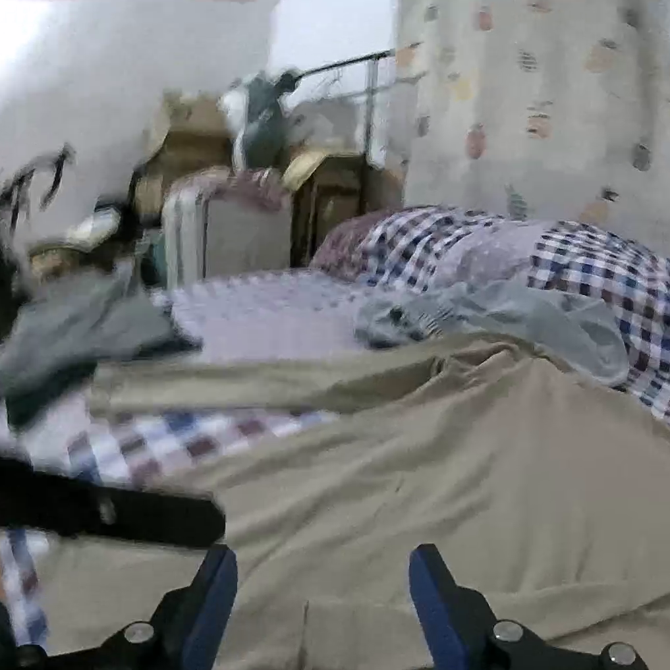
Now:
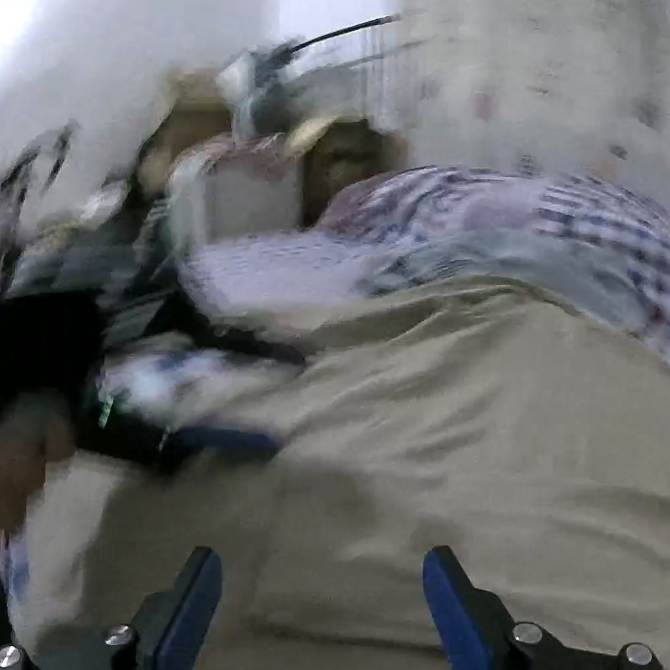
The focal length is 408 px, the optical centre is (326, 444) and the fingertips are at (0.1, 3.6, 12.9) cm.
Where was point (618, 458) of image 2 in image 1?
[606, 515]
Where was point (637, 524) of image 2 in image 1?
[621, 577]
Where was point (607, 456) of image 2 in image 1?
[596, 514]
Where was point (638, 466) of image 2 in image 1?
[623, 522]
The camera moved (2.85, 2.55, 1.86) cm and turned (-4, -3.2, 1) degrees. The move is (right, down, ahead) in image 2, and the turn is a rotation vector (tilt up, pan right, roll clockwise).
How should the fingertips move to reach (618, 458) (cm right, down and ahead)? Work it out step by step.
In image 1: (606, 515)
Lens distortion: too large to triangulate
Depth by eye ≈ 24.9 cm
Right of the camera ≈ 21.9 cm
Down from the camera ≈ 1.1 cm
From the fingertips = (right, down, depth) − fingertips = (21.9, 1.1, 24.9) − (0.1, 3.6, 12.9) = (21.8, -2.5, 12.0) cm
Between the fingers? no
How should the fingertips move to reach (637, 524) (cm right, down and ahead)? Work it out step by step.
In image 1: (621, 577)
Lens distortion: too large to triangulate
Depth by eye ≈ 20.0 cm
Right of the camera ≈ 19.8 cm
Down from the camera ≈ 5.1 cm
From the fingertips = (right, down, depth) − fingertips = (19.8, 5.1, 20.0) − (0.1, 3.6, 12.9) = (19.7, 1.5, 7.1) cm
Between the fingers? no
